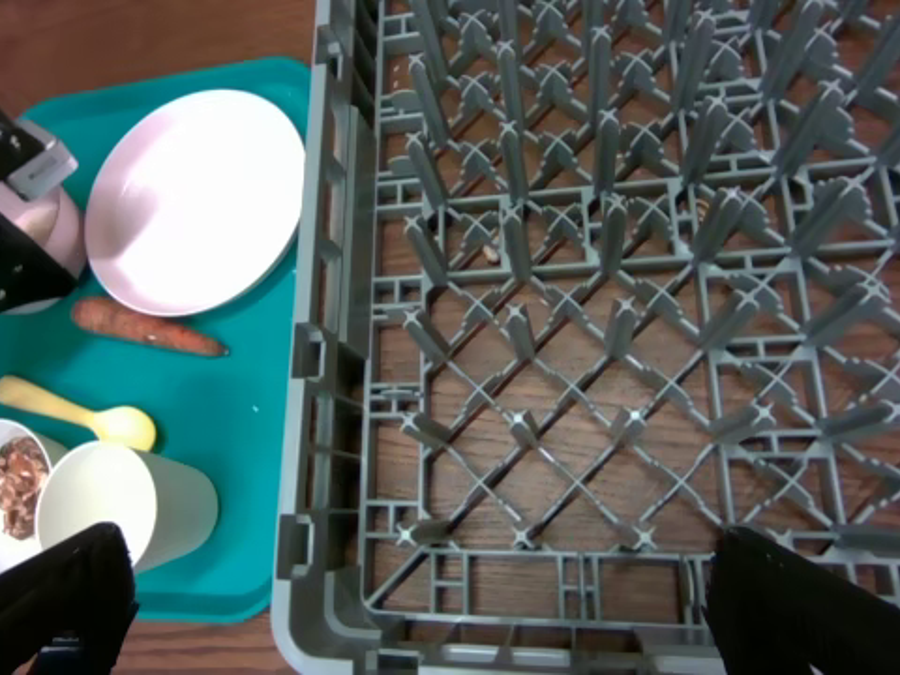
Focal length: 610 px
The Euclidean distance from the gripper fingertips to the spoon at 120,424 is 38.8 centimeters.
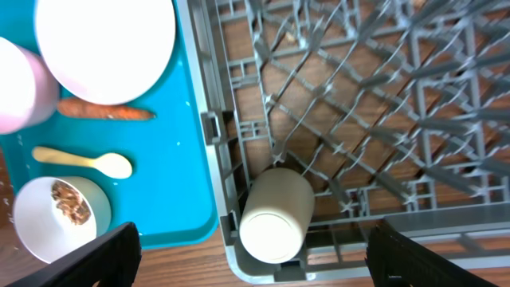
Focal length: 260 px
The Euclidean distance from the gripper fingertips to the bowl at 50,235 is 39.7 centimeters.
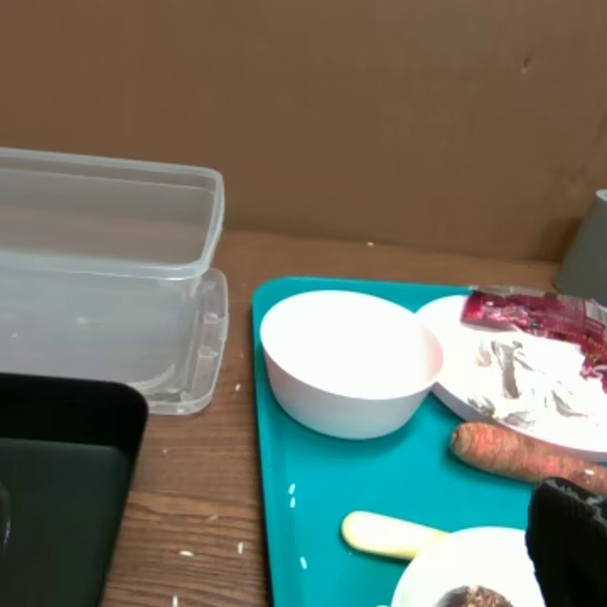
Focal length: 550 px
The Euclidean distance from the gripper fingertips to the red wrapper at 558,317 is 41.4 centimeters.
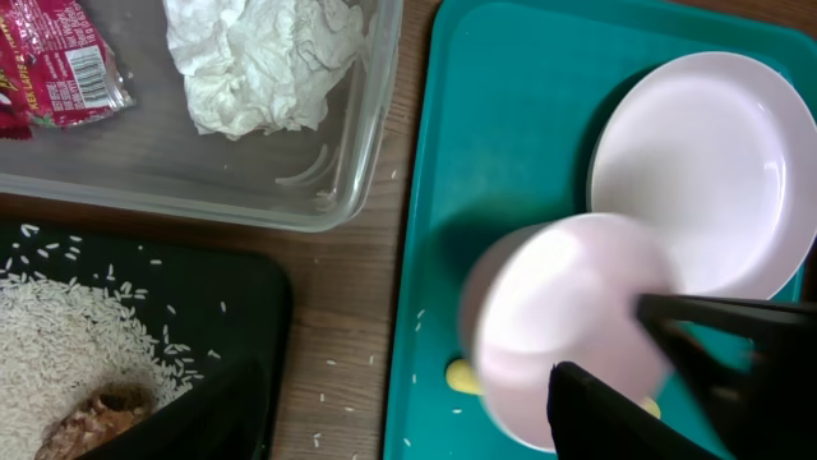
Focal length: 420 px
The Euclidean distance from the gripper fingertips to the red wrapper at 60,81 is 26.3 centimeters.
